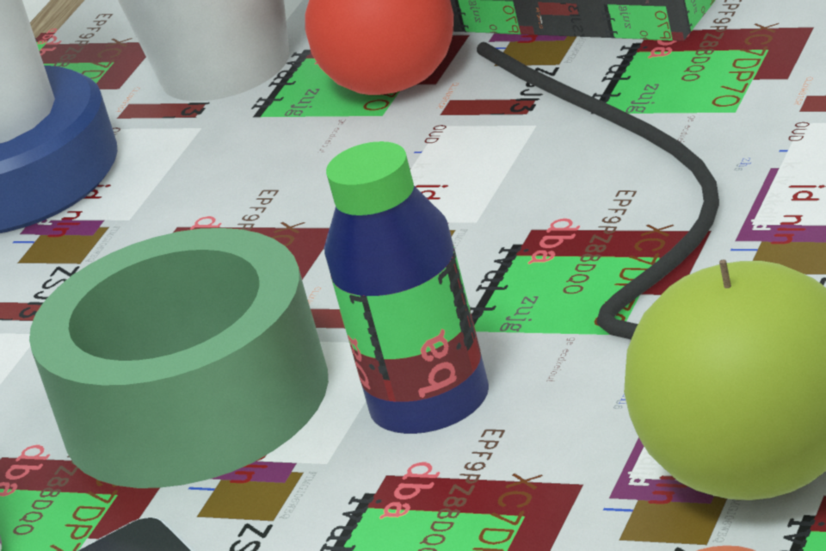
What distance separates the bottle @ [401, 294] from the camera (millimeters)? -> roughly 1056 millimetres
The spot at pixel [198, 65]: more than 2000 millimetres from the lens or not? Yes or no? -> no
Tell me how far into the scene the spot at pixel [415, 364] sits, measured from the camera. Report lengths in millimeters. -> roughly 1072 millimetres
